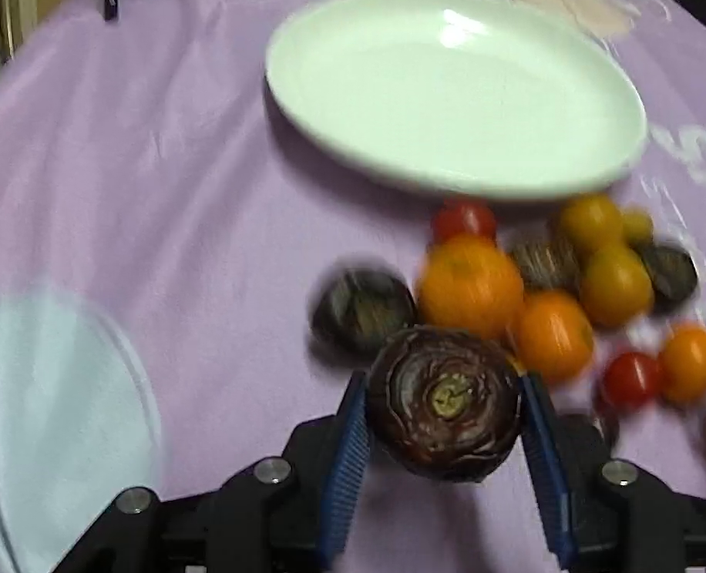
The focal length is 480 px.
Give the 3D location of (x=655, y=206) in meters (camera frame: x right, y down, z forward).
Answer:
(0.190, -0.051, 0.253)

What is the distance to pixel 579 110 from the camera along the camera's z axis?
29.5 cm

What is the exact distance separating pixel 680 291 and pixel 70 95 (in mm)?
438

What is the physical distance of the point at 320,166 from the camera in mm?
260

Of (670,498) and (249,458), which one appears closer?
(670,498)

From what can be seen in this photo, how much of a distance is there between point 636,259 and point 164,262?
0.222 metres

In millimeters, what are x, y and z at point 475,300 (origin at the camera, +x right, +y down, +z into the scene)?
(47, 6, 177)

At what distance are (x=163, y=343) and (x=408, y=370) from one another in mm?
128

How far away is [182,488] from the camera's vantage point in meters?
0.161

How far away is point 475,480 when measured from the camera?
104 mm

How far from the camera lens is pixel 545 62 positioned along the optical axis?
326 millimetres

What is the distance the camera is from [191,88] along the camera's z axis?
303 mm

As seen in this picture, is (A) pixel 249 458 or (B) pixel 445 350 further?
(A) pixel 249 458

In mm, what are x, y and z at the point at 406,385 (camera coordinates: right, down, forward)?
(12, 23, 106)

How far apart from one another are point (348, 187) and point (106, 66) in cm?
26.7

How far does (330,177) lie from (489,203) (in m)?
0.088

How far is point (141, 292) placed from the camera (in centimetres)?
20.6

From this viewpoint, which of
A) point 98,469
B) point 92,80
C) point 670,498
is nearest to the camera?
point 670,498

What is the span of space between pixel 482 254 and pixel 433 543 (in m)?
0.114

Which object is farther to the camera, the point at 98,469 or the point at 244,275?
the point at 244,275

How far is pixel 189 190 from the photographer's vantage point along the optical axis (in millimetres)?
243

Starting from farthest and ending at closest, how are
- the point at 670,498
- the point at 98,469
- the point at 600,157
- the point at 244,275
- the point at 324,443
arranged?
the point at 600,157, the point at 244,275, the point at 98,469, the point at 324,443, the point at 670,498

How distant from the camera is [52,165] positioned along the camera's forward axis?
260 millimetres
